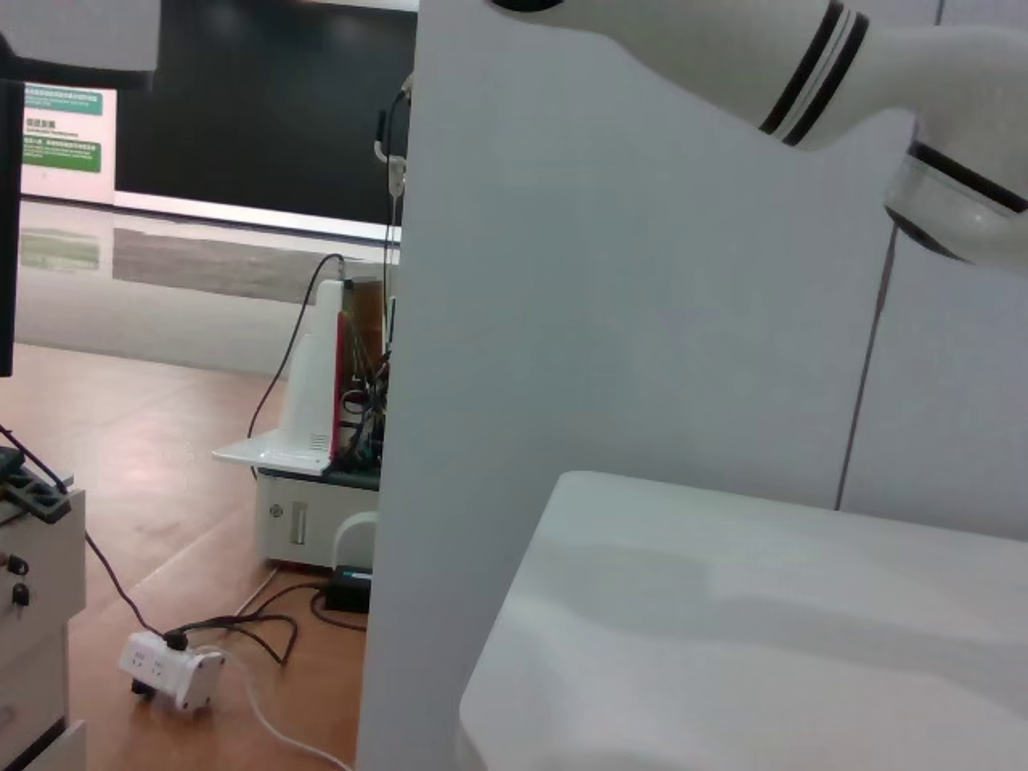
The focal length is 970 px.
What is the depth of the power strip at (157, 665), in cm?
154.2
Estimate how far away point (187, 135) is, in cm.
482.6
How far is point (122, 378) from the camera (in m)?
3.307
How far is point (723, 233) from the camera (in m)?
0.733
